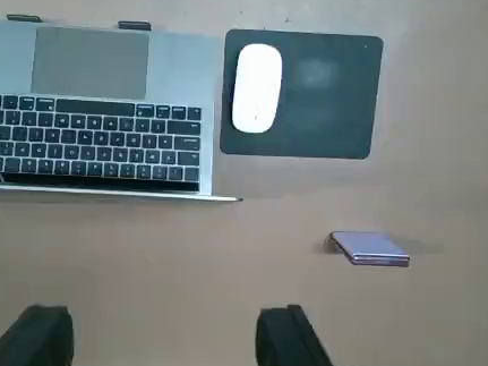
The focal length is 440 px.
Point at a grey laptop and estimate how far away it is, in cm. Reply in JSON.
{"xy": [68, 109], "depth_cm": 51.7}
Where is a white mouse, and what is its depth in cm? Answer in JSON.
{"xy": [259, 71], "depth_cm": 54.9}
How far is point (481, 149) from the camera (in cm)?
60.7
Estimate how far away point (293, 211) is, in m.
0.618
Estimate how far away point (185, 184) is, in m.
0.517
